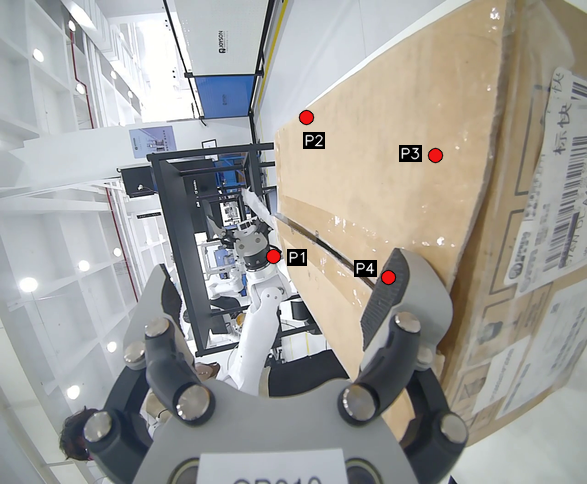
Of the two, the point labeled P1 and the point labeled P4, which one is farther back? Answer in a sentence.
The point labeled P1 sits farther back.
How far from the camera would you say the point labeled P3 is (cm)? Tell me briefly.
Estimated at 7.7 centimetres.
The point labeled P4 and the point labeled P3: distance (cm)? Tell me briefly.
roughly 4.9 centimetres
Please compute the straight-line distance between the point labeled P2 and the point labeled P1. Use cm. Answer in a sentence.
That's roughly 38.5 centimetres.
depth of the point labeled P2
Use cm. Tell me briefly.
19.5 centimetres, roughly.
